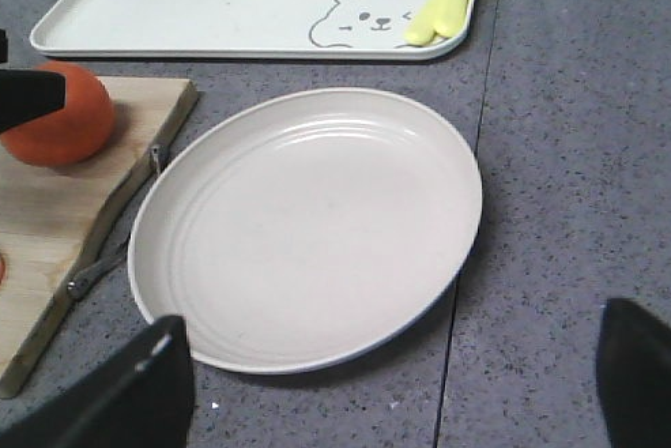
Query: For alignment with the wooden cutting board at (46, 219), would you move the gripper left or right?
Result: left
Query: Robot, how far forward along the tool axis is the wooden cutting board from your fingertips?
Result: 11.0 inches
